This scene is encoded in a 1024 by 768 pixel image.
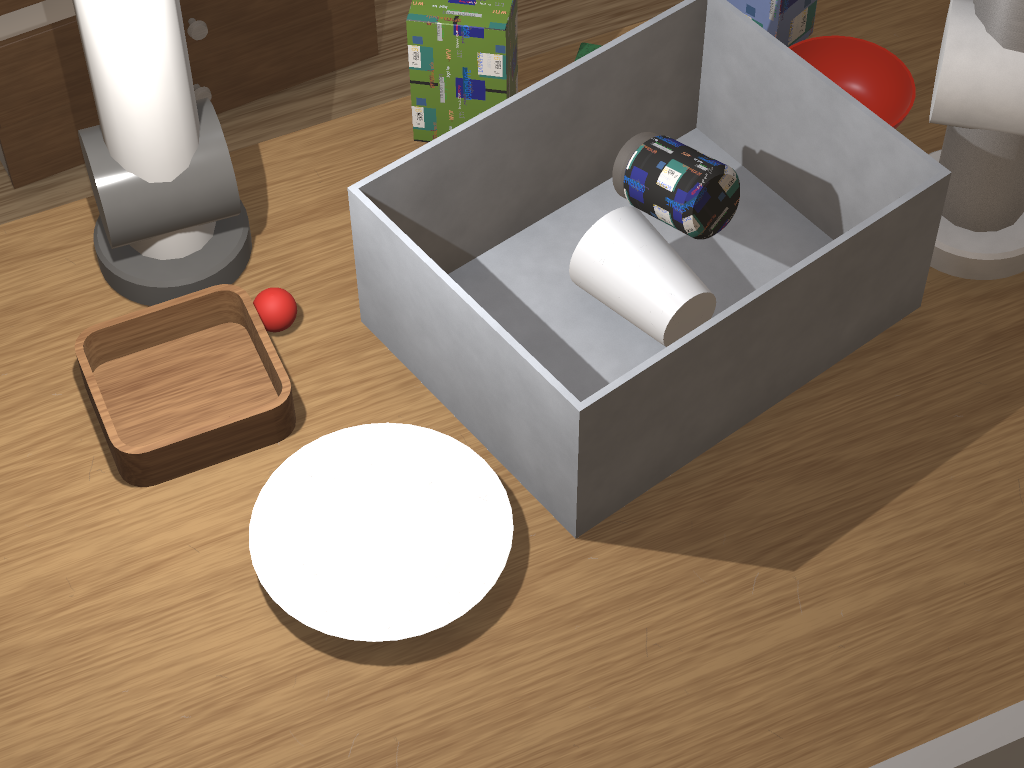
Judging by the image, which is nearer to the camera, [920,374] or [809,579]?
[809,579]

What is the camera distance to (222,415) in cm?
172.1

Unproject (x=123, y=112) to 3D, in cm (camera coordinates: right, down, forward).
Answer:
(-31.7, -22.2, 164.1)

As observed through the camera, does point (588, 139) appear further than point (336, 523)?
Yes

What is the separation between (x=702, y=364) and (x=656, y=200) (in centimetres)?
19.3

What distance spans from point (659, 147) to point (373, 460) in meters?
0.365

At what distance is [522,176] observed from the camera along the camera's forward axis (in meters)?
1.798

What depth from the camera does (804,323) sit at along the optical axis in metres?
1.664

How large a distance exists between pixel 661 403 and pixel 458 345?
6.89 inches

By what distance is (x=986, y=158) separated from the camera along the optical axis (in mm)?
1735

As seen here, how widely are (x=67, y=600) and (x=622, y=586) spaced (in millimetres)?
445

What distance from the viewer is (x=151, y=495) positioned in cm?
167.3

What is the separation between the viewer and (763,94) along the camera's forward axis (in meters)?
1.815

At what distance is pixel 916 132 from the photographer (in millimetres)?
1933

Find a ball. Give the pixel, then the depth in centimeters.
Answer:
[276, 309], 175.3 centimeters

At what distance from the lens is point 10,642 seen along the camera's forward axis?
1.585 metres

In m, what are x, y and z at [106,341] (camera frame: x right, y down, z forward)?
(-0.351, -0.037, 1.739)

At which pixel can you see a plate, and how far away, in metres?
(381, 532), 1.643 metres

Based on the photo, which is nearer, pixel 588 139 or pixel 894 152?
pixel 894 152
